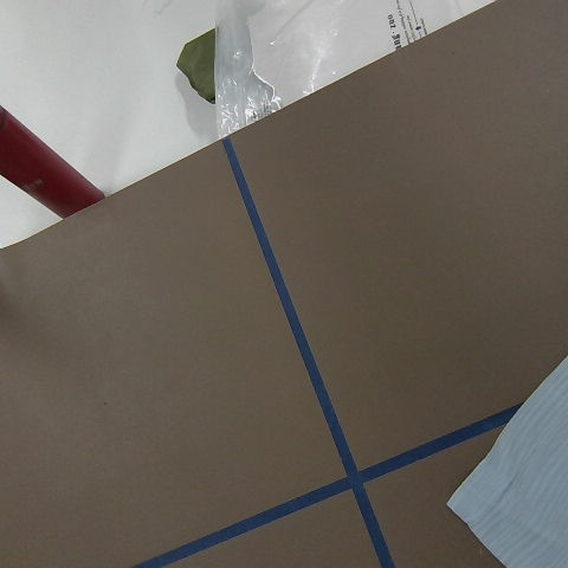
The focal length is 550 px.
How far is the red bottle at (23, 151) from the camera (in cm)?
64.5
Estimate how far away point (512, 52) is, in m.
0.57
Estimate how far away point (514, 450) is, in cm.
43.8
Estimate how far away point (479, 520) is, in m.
0.43
